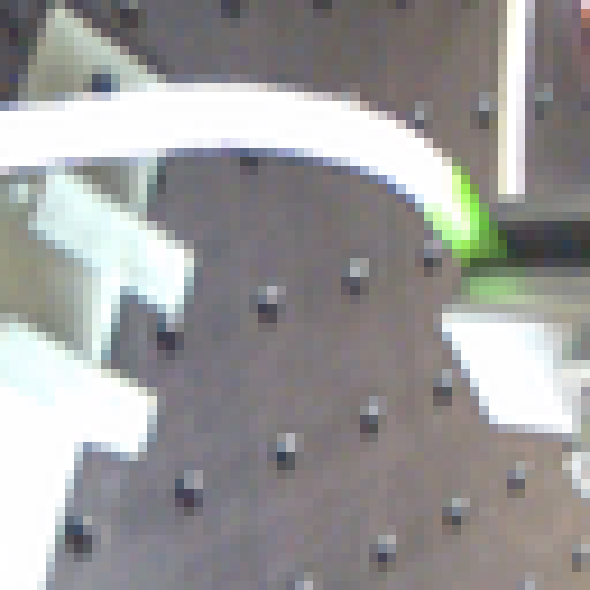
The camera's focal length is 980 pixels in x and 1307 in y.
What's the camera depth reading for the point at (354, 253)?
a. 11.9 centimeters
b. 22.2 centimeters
b.

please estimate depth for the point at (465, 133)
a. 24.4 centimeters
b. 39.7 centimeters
a.

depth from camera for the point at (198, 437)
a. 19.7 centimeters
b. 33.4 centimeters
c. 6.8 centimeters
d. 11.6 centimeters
a.

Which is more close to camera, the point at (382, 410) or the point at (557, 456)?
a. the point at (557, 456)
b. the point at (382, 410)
b.

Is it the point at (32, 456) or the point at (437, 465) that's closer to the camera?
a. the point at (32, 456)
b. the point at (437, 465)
a.

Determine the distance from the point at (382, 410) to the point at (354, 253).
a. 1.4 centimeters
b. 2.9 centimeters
b.

